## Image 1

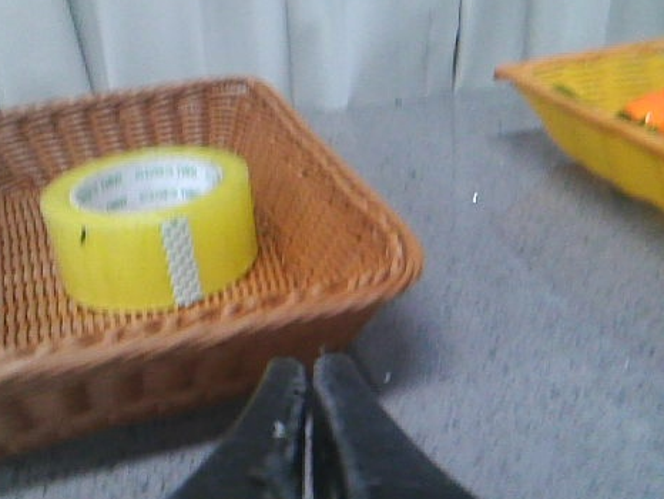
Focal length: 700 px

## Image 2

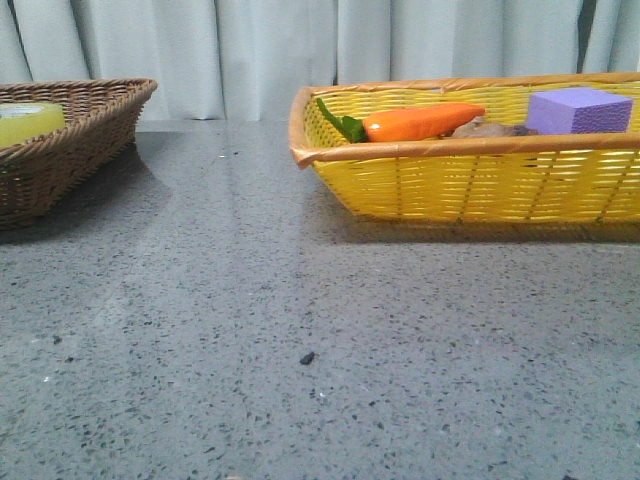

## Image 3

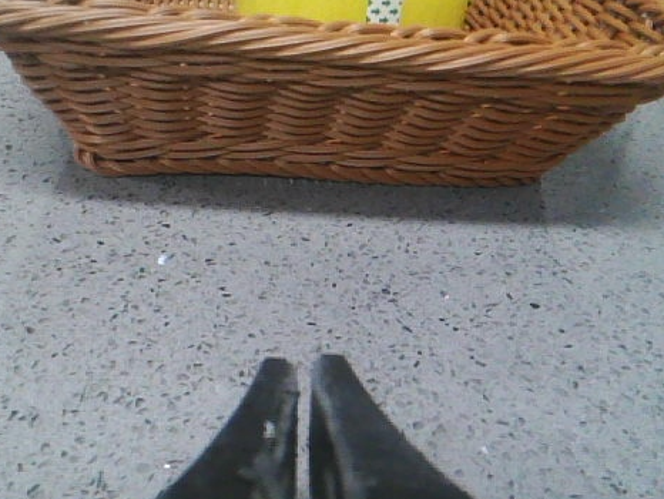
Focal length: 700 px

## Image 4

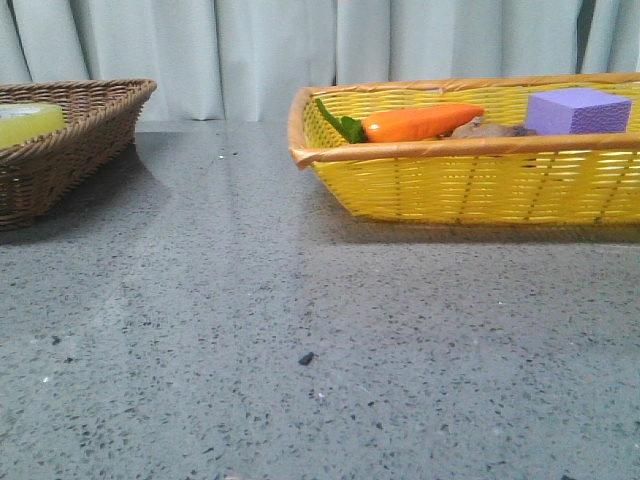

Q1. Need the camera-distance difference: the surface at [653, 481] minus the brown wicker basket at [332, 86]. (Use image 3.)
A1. Roughly -4.1cm

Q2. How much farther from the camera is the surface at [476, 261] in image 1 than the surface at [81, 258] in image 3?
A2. 20.1cm

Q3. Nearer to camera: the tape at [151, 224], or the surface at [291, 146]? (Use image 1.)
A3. The tape at [151, 224]

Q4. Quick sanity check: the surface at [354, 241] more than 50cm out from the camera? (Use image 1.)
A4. No

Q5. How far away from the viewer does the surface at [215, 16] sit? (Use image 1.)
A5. Roughly 62.3cm

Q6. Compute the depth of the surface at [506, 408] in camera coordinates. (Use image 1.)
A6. Roughly 30.1cm

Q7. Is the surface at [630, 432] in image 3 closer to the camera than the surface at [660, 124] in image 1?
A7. Yes

